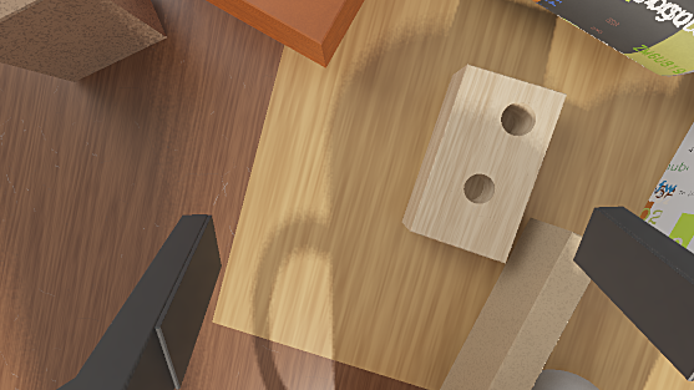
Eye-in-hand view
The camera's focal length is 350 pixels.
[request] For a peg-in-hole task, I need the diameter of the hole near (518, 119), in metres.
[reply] 0.018 meters
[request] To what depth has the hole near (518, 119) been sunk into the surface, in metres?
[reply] 0.024 meters
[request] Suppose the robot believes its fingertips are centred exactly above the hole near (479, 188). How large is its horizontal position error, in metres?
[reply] 0.058 meters
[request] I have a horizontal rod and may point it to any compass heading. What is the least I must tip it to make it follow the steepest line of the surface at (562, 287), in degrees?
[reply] 0 deg
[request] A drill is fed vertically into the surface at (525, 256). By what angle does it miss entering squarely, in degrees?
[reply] 90 deg
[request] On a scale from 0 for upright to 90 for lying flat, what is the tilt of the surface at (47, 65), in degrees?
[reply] 0 deg
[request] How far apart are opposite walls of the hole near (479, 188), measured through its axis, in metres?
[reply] 0.017 meters
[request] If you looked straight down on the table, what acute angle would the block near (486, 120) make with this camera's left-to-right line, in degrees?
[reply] 71 deg
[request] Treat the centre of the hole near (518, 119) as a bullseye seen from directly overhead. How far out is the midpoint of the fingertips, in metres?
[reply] 0.089 meters
